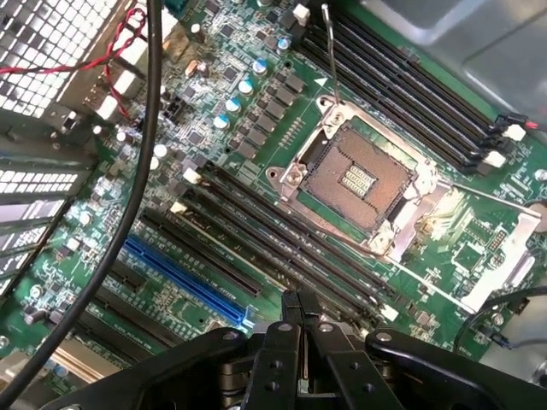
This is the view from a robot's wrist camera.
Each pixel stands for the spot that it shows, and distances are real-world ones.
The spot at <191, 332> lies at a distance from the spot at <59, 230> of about 109 mm.
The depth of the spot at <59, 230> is 217 mm.
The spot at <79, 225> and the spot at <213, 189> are 92 mm apart.
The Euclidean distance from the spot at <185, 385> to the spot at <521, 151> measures 244 mm.
